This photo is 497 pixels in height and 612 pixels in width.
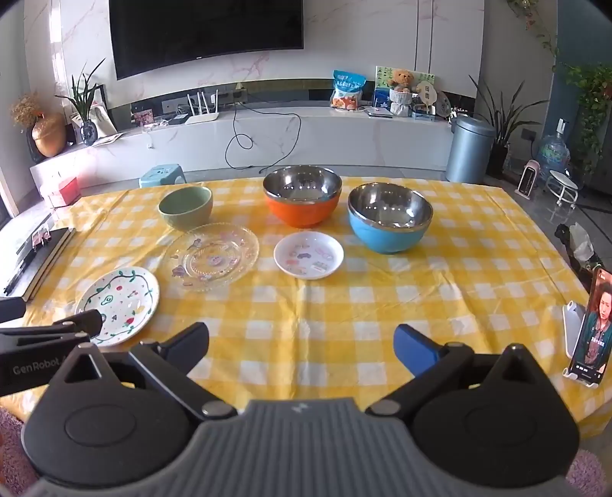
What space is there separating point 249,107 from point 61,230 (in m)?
1.440

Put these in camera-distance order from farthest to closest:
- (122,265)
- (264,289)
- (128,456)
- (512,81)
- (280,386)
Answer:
(512,81) > (122,265) > (264,289) > (280,386) > (128,456)

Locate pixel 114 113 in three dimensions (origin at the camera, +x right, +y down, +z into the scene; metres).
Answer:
(-1.390, -1.069, 1.580)

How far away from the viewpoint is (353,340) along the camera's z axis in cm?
31.8

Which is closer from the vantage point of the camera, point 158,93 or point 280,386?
point 280,386

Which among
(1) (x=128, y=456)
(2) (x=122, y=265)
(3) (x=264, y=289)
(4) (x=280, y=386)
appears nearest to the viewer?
(1) (x=128, y=456)

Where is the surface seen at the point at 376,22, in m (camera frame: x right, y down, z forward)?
(0.447, -1.417, 1.244)

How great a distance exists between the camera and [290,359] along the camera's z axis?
30.0 cm

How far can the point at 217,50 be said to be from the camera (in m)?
1.296

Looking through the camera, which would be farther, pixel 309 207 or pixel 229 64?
pixel 229 64

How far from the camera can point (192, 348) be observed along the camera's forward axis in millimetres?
107

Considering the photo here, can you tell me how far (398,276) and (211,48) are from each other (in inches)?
65.95

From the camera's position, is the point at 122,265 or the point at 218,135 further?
the point at 218,135

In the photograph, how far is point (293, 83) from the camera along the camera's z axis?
1.562 m

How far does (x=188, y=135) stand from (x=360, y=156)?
1031mm

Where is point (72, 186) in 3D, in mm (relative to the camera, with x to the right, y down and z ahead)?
(-1637, -506, 1503)

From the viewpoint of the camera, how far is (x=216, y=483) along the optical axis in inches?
1.34

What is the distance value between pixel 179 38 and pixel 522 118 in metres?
2.413

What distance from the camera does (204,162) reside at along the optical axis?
1598 mm

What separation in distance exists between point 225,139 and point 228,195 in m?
1.133

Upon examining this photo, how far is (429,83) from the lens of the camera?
1455 millimetres

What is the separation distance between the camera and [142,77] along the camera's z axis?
1.417 metres

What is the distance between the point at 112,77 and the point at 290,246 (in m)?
2.022
